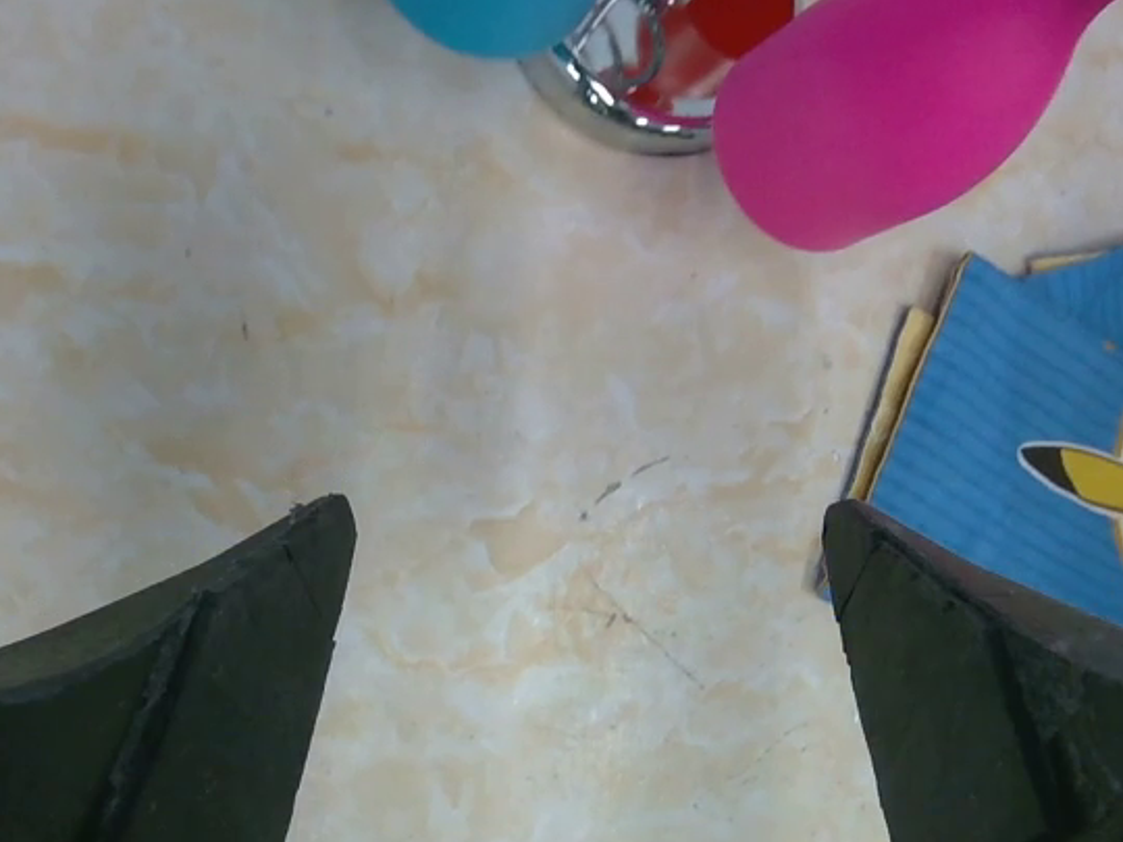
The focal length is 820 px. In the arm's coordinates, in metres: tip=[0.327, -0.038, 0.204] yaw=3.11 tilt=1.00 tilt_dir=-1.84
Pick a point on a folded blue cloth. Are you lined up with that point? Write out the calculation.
Folded blue cloth: pixel (1032, 439)
Going straight down, the gripper lands at: (430, 503)
Gap right in the image ≈ 0.318 m
Gap up in the image ≈ 0.032 m
Image right, in the arm's axes = (cos(yaw), sin(yaw)) = (cos(3.11), sin(3.11)) = (-1.000, 0.032)
Image up, in the arm's axes = (-sin(yaw), cos(yaw)) = (-0.032, -1.000)
Move = gap right × image right + gap up × image up = 0.318 × (-1.000, 0.032) + 0.032 × (-0.032, -1.000) = (-0.319, -0.022) m
Goal = tip + move = (0.327, -0.038) + (-0.319, -0.022) = (0.008, -0.060) m
Length of the move = √((-0.319)² + (-0.022)²) = 0.320 m
Lined up (within 0.02 m)? 0.320 ≥ 0.02, so no
